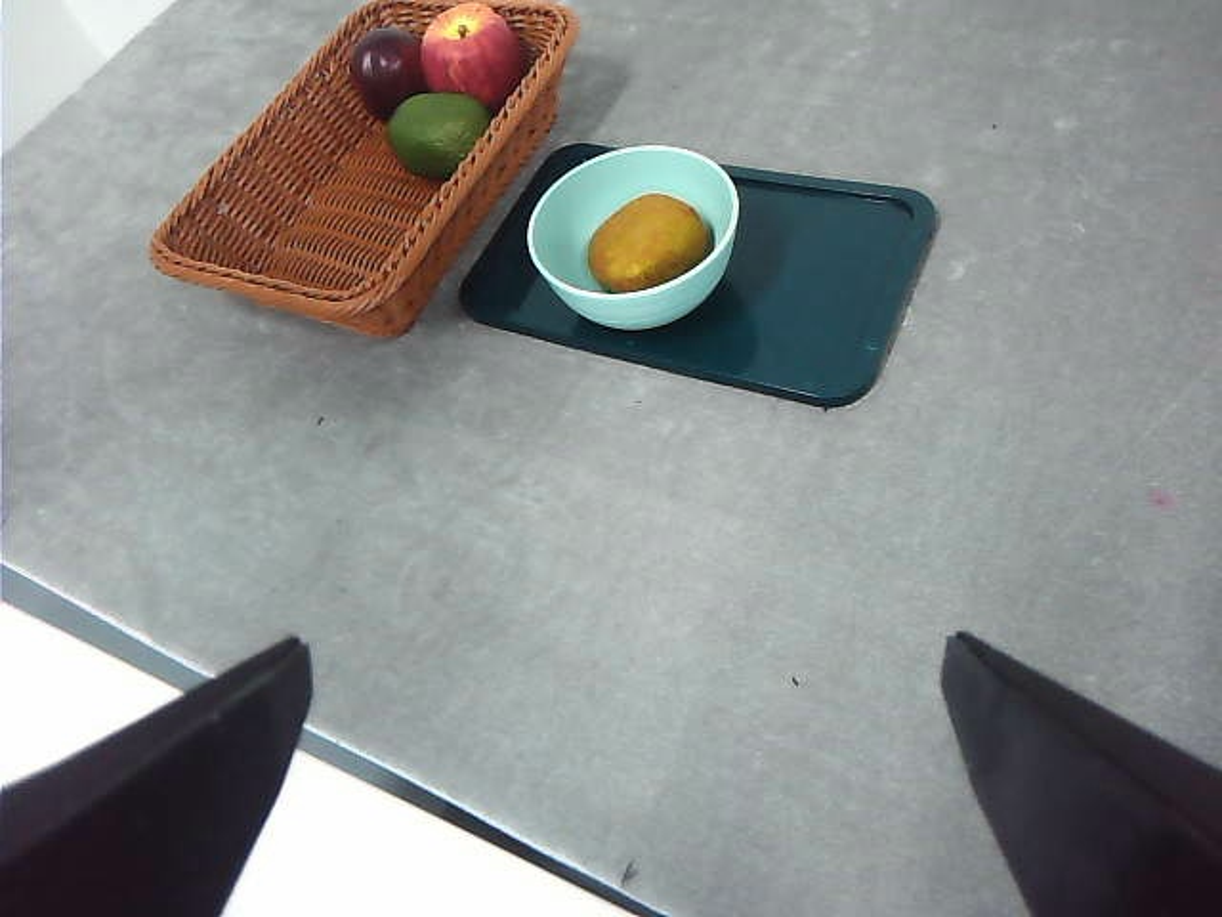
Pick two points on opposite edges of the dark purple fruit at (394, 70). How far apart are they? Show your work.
Physical size ~ 5.0 cm
Edges: (352, 77), (418, 67)
Size in pixels = sqrt((418 - 352)**2 + (77 - 67)**2) = 67 px
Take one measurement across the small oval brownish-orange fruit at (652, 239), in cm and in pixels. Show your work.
Physical size ~ 6.8 cm
Edges: (597, 279), (694, 210)
Size in pixels = sqrt((694 - 597)**2 + (279 - 210)**2) = 119 px
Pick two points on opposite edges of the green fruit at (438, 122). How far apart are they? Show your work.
Physical size ~ 6.1 cm
Edges: (405, 166), (461, 94)
Size in pixels = sqrt((461 - 405)**2 + (166 - 94)**2) = 91 px
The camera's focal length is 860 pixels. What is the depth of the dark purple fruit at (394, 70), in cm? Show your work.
Depth = focal length * physical size / size in pixels = 860 * 5.0 / 67 = 64.2 cm
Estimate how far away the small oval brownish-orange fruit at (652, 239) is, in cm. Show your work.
Depth = focal length * physical size / size in pixels = 860 * 6.8 / 119 = 49.1 cm
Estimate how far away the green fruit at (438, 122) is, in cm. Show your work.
Depth = focal length * physical size / size in pixels = 860 * 6.1 / 91 = 57.6 cm
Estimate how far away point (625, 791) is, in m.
0.38
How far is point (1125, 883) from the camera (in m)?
0.09
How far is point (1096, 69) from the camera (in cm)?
55.7
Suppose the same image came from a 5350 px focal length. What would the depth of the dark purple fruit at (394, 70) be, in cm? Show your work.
Depth = focal length * physical size / size in pixels = 5350 * 5.0 / 67 = 399.3 cm
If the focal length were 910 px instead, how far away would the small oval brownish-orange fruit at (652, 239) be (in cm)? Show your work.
Depth = focal length * physical size / size in pixels = 910 * 6.8 / 119 = 52.0 cm
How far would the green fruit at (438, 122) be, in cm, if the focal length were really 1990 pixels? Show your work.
Depth = focal length * physical size / size in pixels = 1990 * 6.1 / 91 = 133.4 cm
